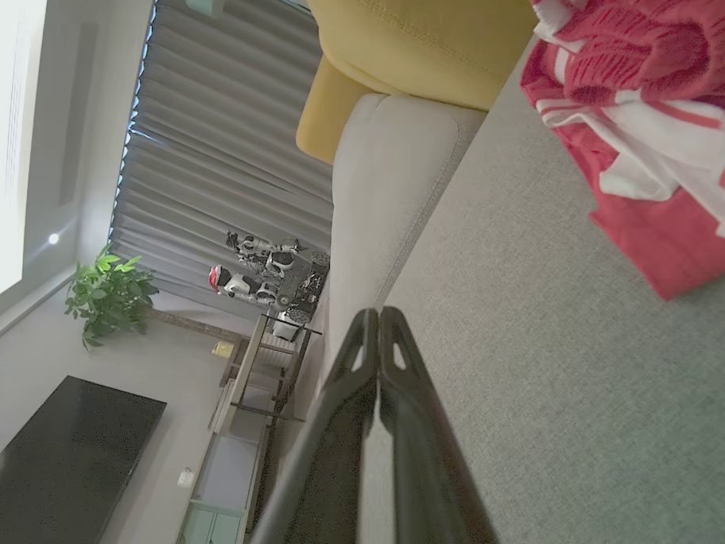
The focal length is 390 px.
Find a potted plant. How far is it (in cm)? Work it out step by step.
Location: (110, 288)
Edge pixels: (93, 264), (129, 330)
Apparent span = √((129 - 93)² + (330 - 264)²) = 75 px
True span ≈ 65.1 cm
Distance from the camera = focal length × true span / apparent span = 390 × 65.1 / 75 = 338.5 cm
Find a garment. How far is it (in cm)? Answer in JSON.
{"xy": [619, 57], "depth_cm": 15.8}
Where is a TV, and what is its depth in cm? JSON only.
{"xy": [44, 497], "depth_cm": 209.9}
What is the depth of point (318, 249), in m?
4.075
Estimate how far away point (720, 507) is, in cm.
12.1
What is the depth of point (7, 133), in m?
2.526
